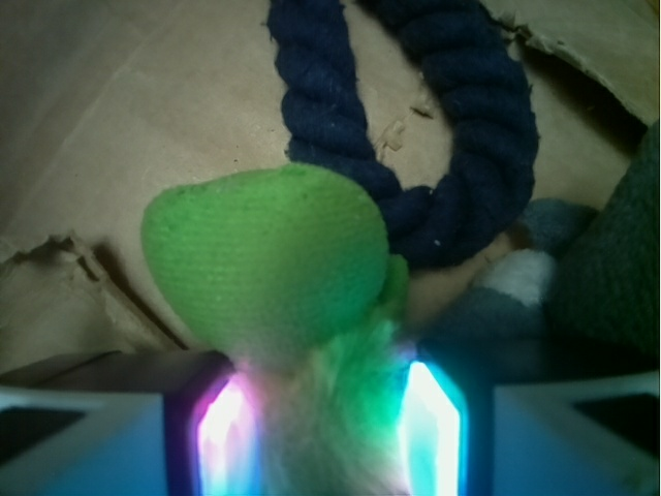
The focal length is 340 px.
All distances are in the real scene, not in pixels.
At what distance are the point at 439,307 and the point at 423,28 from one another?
0.065 meters

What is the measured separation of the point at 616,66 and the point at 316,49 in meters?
0.083

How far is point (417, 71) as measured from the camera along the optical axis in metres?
0.083

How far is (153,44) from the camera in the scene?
0.083 meters

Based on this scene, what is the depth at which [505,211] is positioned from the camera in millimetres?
75

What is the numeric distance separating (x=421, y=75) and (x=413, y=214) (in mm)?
37

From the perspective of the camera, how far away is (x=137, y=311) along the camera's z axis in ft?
0.245

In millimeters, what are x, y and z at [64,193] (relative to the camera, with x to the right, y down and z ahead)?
(-60, -14, 79)

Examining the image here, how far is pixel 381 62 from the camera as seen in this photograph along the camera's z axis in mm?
83

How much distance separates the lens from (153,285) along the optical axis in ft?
0.254

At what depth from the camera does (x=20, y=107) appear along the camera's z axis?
0.250 ft

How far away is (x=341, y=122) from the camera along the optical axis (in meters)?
0.075

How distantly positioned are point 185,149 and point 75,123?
2.9 centimetres

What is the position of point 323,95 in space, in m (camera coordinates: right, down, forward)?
(0.002, -0.035, 0.075)

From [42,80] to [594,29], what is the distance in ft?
0.494

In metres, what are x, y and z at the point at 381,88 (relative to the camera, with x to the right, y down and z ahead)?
(0.017, -0.040, 0.083)

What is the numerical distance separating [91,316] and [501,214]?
0.094 meters

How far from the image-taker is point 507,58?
2.83 inches
